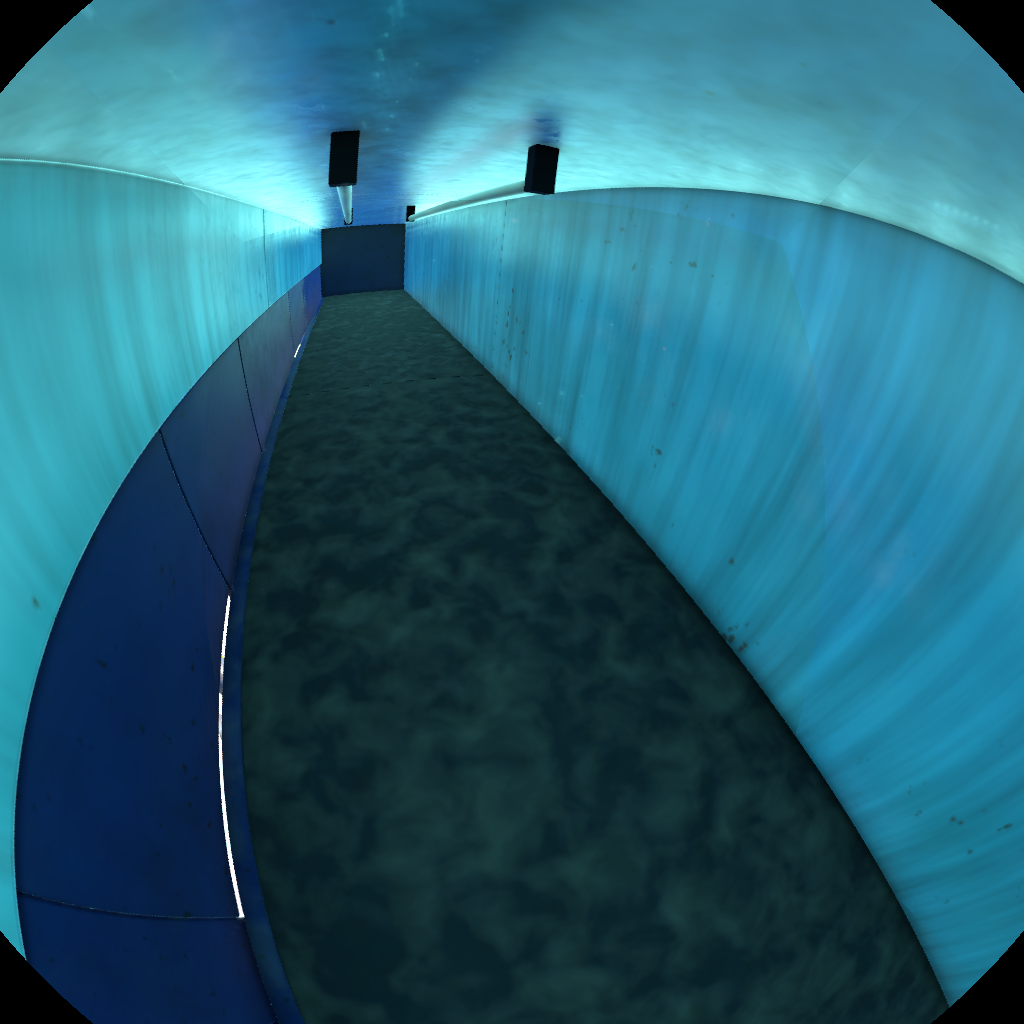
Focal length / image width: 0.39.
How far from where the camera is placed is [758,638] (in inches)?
13.97

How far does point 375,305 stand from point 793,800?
223.0 cm

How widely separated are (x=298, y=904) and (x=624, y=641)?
400 millimetres

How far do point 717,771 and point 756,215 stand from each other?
52.1cm

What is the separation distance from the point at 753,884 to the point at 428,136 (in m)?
0.71

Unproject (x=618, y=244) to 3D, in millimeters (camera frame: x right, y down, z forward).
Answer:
(144, -362, 442)

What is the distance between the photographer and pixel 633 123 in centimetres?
16.6

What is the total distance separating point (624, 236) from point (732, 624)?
1.652 ft

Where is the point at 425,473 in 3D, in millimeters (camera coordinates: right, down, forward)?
(-135, -60, 609)

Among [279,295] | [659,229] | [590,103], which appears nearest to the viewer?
[590,103]

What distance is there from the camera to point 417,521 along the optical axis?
520 mm

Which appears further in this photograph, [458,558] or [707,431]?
[458,558]

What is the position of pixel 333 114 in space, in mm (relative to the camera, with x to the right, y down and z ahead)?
(-123, -273, 155)

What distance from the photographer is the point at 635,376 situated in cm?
48.4

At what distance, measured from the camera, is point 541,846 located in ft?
0.77

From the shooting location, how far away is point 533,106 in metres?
0.16

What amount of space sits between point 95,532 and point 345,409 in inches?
26.10

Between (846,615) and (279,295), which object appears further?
(279,295)

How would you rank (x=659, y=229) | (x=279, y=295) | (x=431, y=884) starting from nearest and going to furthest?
(x=431, y=884) → (x=659, y=229) → (x=279, y=295)

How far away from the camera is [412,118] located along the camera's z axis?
186 millimetres

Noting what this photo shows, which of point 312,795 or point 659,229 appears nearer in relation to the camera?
point 312,795

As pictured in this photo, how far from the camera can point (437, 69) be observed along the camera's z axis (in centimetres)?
11.0

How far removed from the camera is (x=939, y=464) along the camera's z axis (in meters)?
0.16
